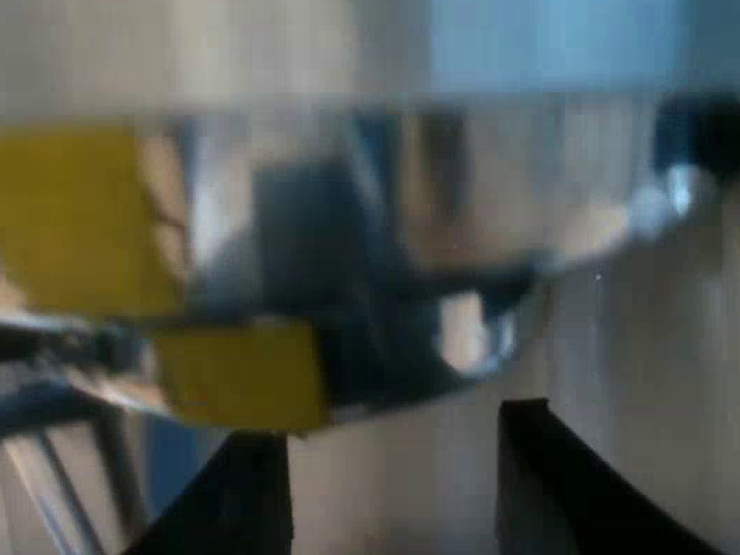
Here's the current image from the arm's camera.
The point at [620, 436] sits 17.9 centimetres from the camera.
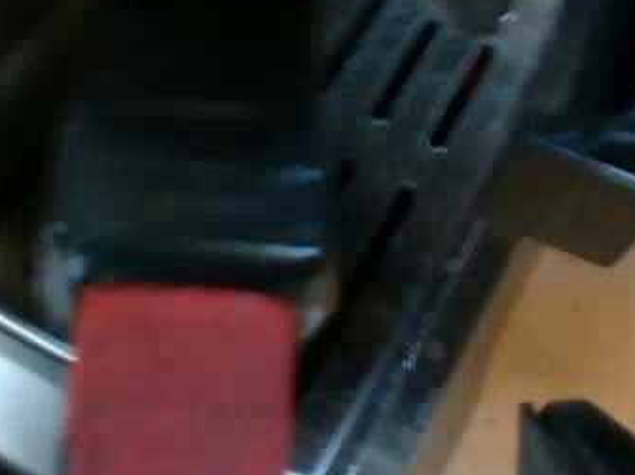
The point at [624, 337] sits 32.5 centimetres from the camera.
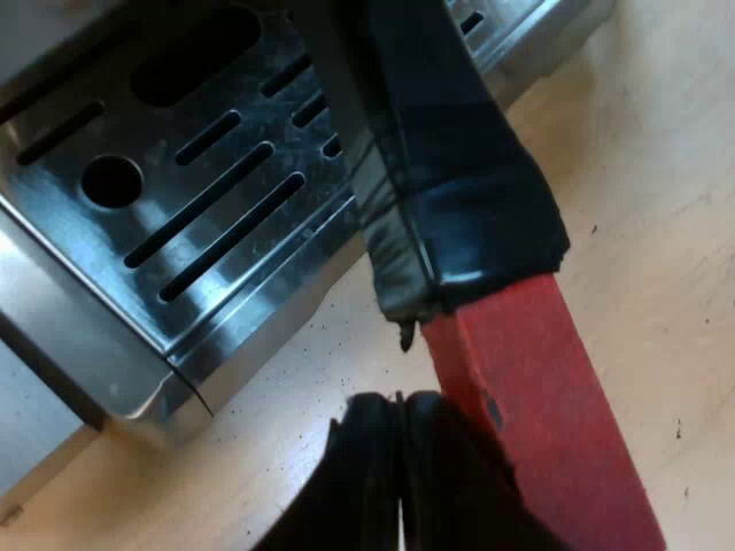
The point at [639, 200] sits 36.2 centimetres from the camera.
